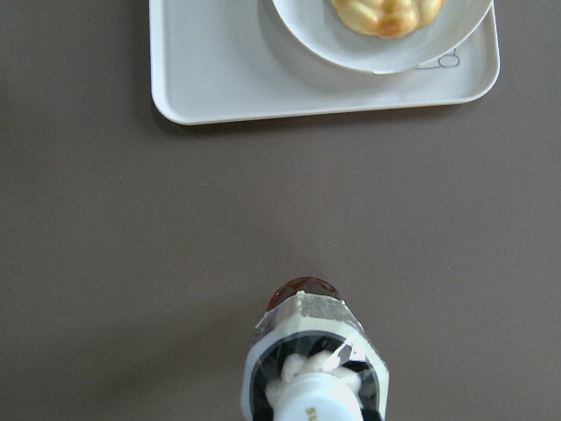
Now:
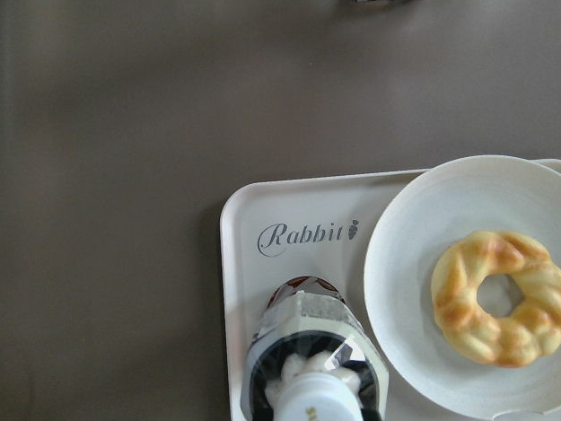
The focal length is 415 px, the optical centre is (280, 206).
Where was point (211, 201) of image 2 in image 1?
out of view
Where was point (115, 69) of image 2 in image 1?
out of view
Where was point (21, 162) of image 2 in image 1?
out of view
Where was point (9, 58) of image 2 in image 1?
out of view
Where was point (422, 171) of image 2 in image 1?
out of view
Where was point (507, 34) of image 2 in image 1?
out of view
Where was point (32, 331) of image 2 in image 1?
out of view
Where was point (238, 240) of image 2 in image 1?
out of view
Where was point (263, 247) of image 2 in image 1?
out of view
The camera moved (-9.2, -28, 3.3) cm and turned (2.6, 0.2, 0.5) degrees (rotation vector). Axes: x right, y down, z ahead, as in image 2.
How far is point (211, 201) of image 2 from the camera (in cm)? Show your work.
Same point in image 1: out of view, so can't triangulate
Depth ≈ 36.3 cm
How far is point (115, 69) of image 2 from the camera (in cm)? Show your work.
Same point in image 1: out of view, so can't triangulate
Depth ≈ 38.3 cm
